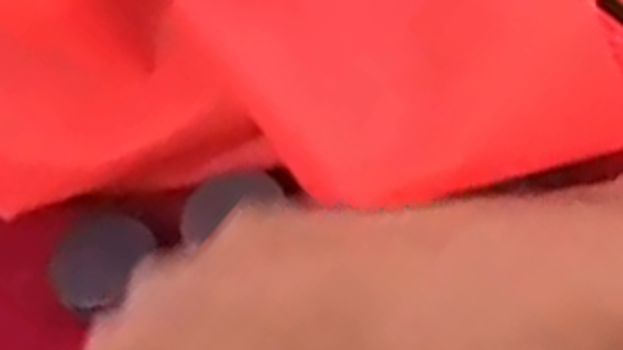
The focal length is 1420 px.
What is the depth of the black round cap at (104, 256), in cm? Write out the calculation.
Opposite edges: (134, 216), (67, 308)
Actual size ≈ 3.6 cm
Size in pixels = √((134 − 67)² + (308 − 216)²) = 114 px
Depth = focal length × actual size / size in pixels = 1420 × 3.6 / 114 = 44.8 cm
